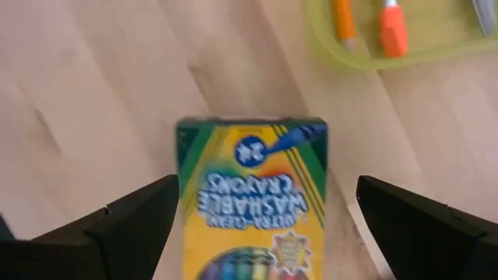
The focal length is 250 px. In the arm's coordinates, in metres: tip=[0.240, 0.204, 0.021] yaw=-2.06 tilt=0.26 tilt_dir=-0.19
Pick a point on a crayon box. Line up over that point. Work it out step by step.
Crayon box: at (250, 194)
Spot straight below the gripper: (270, 177)
Gap right in the picture ≈ -0.010 m
Gap up in the picture ≈ -0.009 m
Picture right, in the arm's axes = (cos(yaw), sin(yaw)) = (cos(-2.06), sin(-2.06)) = (-0.470, -0.883)
Picture up, in the arm's axes = (-sin(yaw), cos(yaw)) = (0.883, -0.470)
Move = gap right * picture right + gap up * picture up = -0.010 * (-0.470, -0.883) + (-0.009) * (0.883, -0.470) = (-0.003, 0.013) m
Goal = tip + move = (0.240, 0.204) + (-0.003, 0.013) = (0.237, 0.217) m
Length of the move = sqrt((-0.003)^2 + 0.013^2) = 0.013 m
Already lined up (within 0.02 m)? 0.013 < 0.02, so yes
